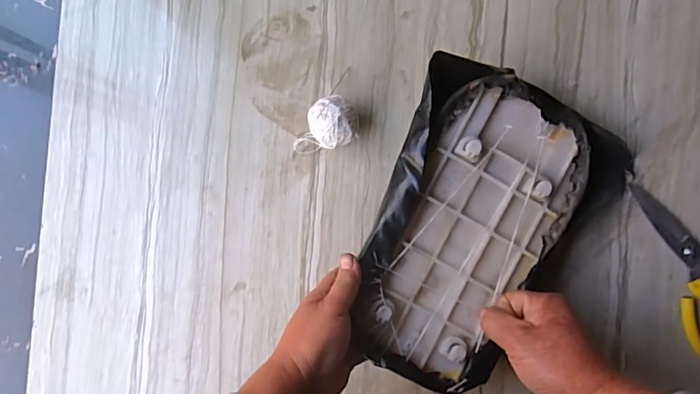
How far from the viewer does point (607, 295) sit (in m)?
0.472

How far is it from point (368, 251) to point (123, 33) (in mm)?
402

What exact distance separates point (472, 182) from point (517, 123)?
0.070 meters

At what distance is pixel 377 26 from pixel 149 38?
0.882ft

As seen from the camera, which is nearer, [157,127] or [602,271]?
[602,271]

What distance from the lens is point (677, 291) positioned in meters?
0.461

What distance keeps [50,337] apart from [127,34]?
14.60 inches

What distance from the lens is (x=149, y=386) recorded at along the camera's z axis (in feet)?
1.765

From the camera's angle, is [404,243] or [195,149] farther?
[195,149]

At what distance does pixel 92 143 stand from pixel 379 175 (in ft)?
1.128

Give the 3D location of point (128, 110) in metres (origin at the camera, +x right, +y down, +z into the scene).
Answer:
(-0.260, -0.102, 0.556)

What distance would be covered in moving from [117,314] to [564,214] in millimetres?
495

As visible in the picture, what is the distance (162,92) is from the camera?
553mm

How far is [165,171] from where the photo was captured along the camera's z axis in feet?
1.795

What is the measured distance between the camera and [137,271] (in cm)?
54.6

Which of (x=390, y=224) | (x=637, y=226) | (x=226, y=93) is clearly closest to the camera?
(x=390, y=224)

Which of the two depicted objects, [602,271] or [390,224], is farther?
[602,271]

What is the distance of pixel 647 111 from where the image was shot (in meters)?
0.474

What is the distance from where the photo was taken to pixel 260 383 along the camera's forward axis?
347 mm

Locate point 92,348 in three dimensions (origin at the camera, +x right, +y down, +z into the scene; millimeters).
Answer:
(-300, 177, 550)

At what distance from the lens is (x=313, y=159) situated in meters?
0.521

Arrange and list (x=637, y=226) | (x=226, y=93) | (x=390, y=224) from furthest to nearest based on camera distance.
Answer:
1. (x=226, y=93)
2. (x=637, y=226)
3. (x=390, y=224)

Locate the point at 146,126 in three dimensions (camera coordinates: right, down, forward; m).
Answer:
(-0.237, -0.082, 0.553)
